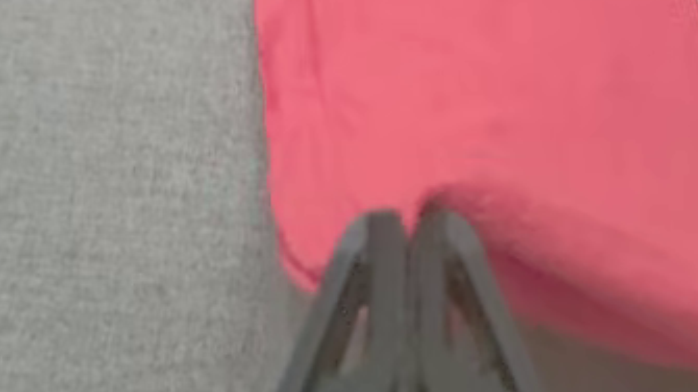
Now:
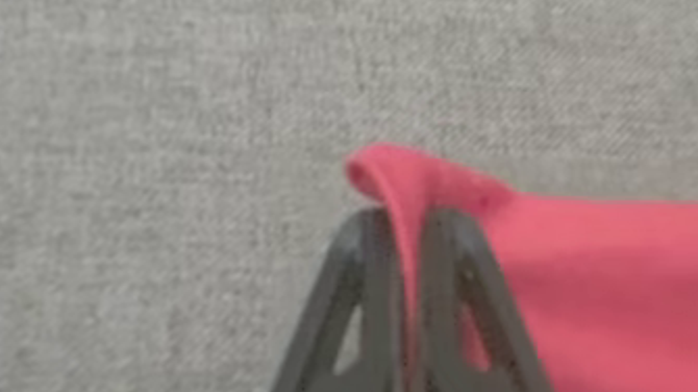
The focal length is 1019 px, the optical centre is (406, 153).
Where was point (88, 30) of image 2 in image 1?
out of view
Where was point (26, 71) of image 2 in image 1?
out of view
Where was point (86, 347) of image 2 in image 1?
out of view
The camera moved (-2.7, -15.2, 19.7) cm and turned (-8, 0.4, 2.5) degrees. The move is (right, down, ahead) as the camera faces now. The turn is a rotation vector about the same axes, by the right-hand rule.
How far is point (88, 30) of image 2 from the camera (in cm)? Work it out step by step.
Same point in image 1: out of view, so can't triangulate
Estimated depth ≈ 13.7 cm
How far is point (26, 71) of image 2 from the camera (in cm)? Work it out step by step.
Same point in image 1: out of view, so can't triangulate
Estimated depth ≈ 13.1 cm
